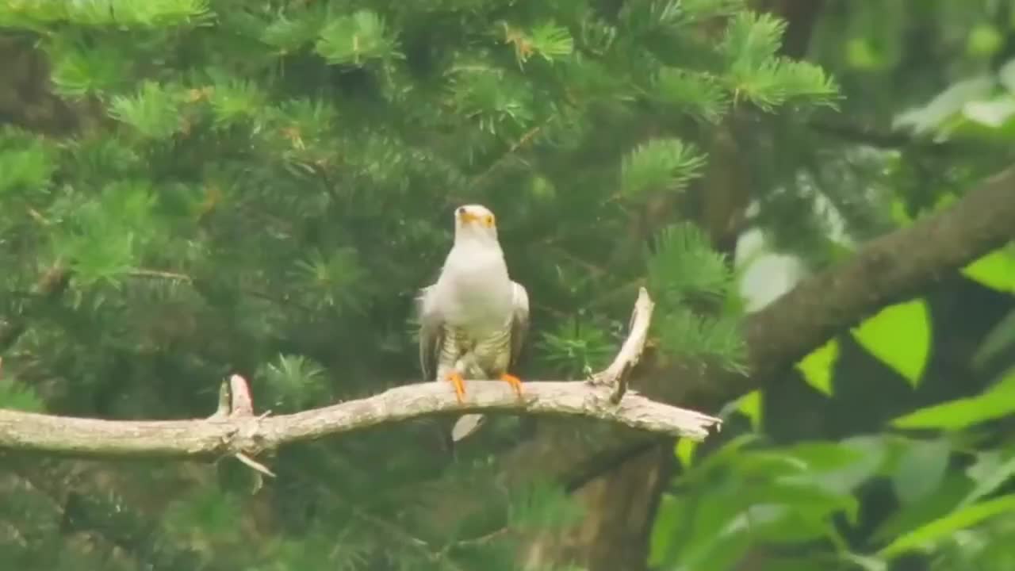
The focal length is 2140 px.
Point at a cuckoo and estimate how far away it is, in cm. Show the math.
Position in the image: (472, 312)
Opposite edges: (462, 438), (478, 205)
Apparent size = √((478 - 462)² + (438 - 205)²) = 234 px
Real size ≈ 23.5 cm
Depth = focal length · real size / apparent size = 2140 · 23.5 / 234 = 214.9 cm
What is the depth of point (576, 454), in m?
2.512
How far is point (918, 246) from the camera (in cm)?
257.2
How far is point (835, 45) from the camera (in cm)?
306.0
